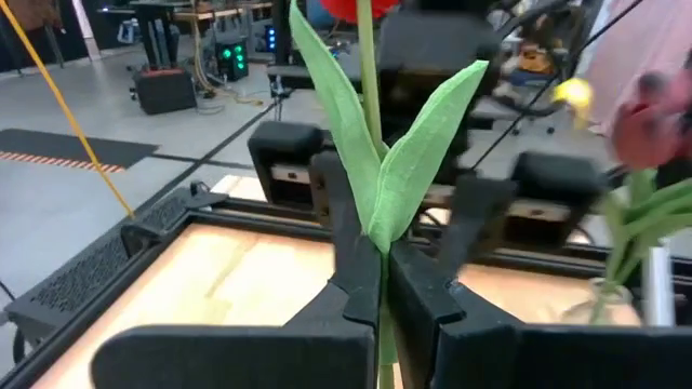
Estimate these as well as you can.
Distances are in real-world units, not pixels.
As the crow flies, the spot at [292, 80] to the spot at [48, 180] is 232.3 centimeters.
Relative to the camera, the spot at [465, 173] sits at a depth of 18.5 centimeters.
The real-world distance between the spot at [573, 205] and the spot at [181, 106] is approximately 413.3 centimeters.
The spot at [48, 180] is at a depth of 241.5 centimeters.
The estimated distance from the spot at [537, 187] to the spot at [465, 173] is 3.6 centimeters.
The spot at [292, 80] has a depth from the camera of 112.7 centimeters.
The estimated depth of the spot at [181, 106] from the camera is 371.2 centimeters.
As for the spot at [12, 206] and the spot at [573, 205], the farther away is the spot at [12, 206].
